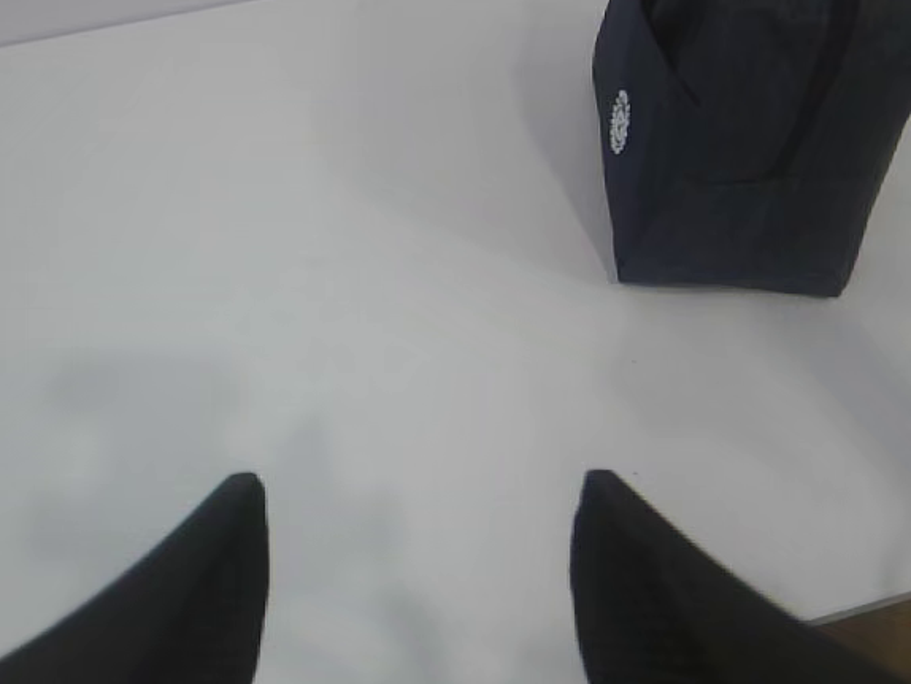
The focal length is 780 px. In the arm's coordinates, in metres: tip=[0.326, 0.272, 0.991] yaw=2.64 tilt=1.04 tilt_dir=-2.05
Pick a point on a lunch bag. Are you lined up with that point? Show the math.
Lunch bag: at (743, 143)
Where the gripper would land if lowered straight down: below the picture
Error right in the picture ≈ 0.146 m
Error up in the picture ≈ 0.241 m
Picture right, in the arm's axes = (cos(yaw), sin(yaw)) = (cos(2.64), sin(2.64)) = (-0.877, 0.481)
Picture up, in the arm's axes = (-sin(yaw), cos(yaw)) = (-0.481, -0.877)
Move = error right × picture right + error up × picture up = 0.146 × (-0.877, 0.481) + 0.241 × (-0.481, -0.877) = (-0.244, -0.141) m
Target = tip + move = (0.326, 0.272) + (-0.244, -0.141) = (0.082, 0.131) m
Length of the move = √((-0.244)² + (-0.141)²) = 0.282 m
Lined up (within 0.02 m)? 0.282 ≥ 0.02, so no
